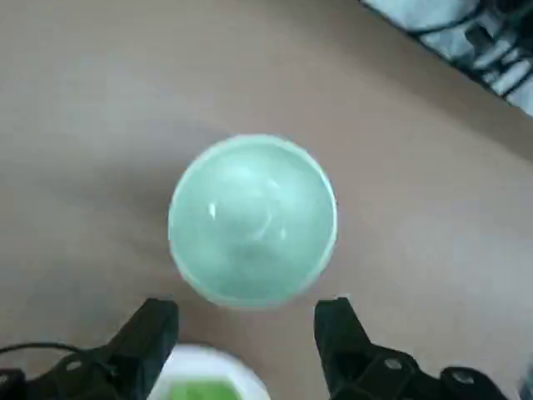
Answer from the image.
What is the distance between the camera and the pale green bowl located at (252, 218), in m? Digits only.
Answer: 0.268
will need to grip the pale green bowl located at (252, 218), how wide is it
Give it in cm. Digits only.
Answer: 12.3
